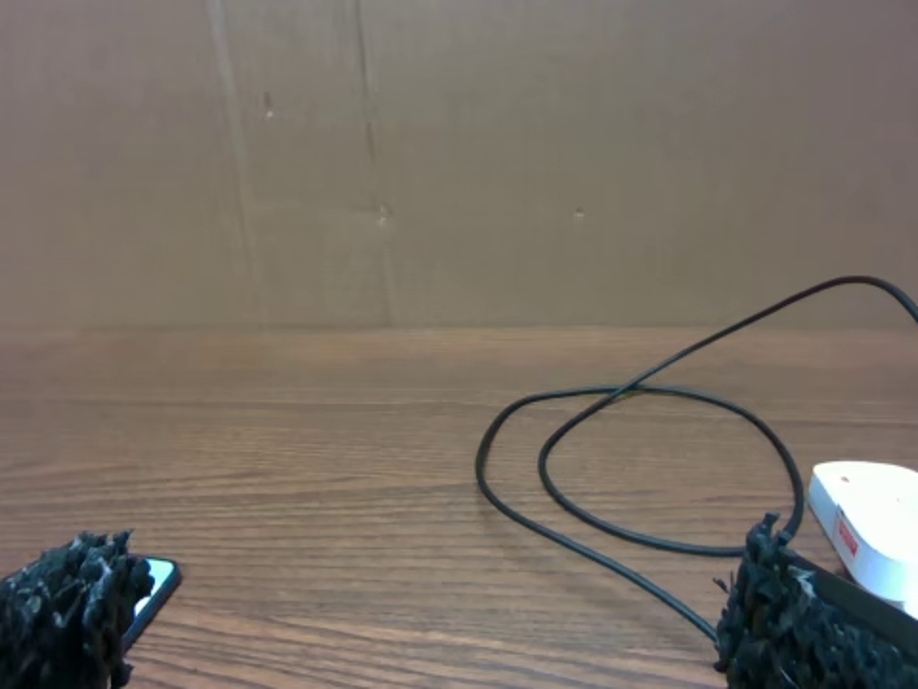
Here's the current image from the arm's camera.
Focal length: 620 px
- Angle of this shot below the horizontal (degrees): 25 deg
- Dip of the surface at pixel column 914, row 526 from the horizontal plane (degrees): 22 deg
